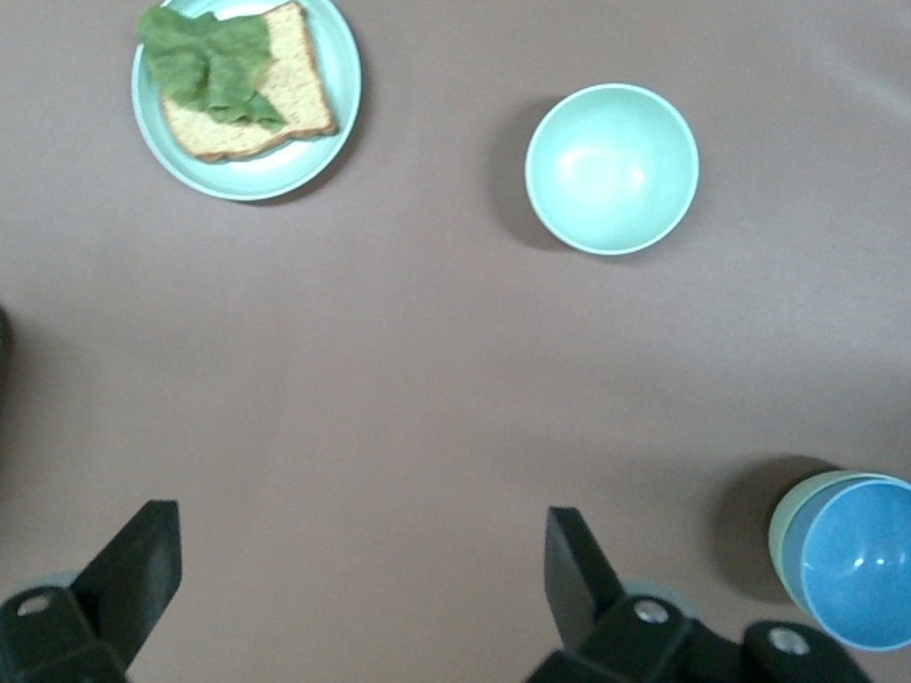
Input: Does the green bowl near (613,162) measure wider than 9.3 cm across? (Y/N)
Output: Y
Input: Taking depth into account, what's the distance between the blue bowl near (849,537) and the green bowl near (613,162) (centimetres)? Roughly is fine.
Output: The segment joining the blue bowl near (849,537) and the green bowl near (613,162) has a length of 38 cm.
